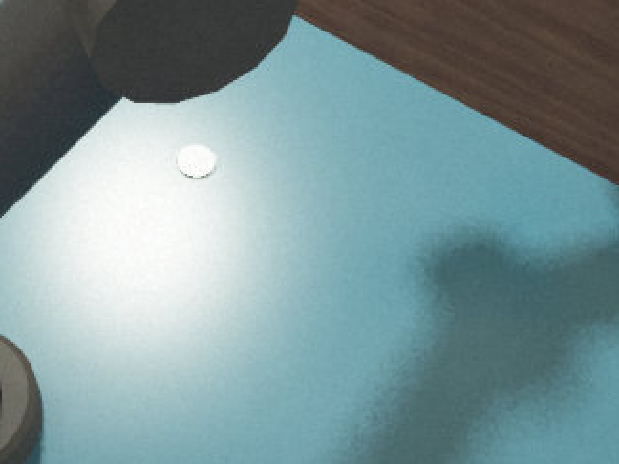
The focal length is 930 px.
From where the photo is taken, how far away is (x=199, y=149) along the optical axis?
59.2 cm

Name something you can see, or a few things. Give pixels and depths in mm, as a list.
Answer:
- coin (195, 161): 587 mm

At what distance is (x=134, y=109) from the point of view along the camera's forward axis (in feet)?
1.982

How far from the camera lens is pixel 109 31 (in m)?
0.237

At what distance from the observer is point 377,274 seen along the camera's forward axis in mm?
566
